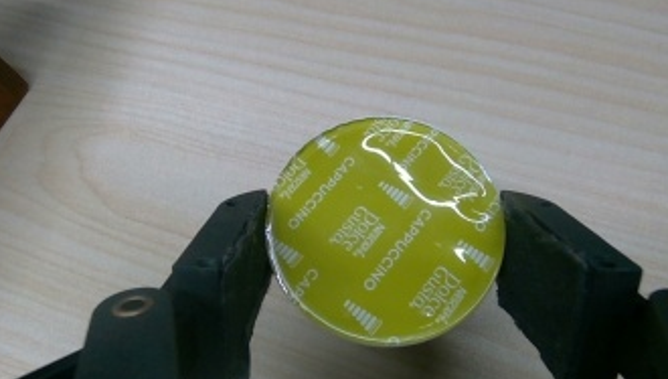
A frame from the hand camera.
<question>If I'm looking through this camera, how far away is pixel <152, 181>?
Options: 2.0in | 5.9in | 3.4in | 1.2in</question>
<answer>5.9in</answer>
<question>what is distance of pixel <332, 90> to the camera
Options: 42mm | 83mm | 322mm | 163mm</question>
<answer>163mm</answer>
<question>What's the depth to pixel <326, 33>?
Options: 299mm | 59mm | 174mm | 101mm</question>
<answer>174mm</answer>
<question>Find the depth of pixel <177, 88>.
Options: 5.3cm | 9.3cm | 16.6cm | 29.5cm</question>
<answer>16.6cm</answer>
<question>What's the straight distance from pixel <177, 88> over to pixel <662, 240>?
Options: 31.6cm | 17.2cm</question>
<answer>17.2cm</answer>
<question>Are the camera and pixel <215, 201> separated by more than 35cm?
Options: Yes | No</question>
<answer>No</answer>
